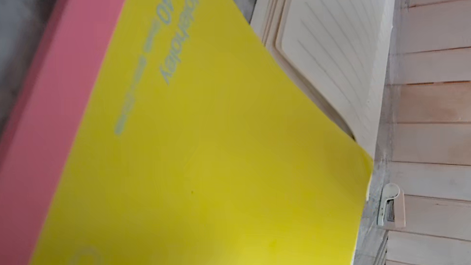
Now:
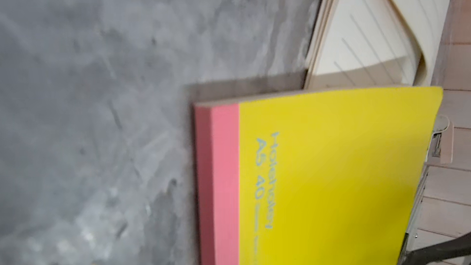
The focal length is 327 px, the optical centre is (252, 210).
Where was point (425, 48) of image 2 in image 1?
[351, 123]
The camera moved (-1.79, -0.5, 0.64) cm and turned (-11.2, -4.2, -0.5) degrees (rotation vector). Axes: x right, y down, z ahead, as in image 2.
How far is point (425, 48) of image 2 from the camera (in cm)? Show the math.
Match in image 1: (351, 123)
Lens distortion: small, but non-square pixels can throw off triangulation
Estimated depth ≈ 17.8 cm
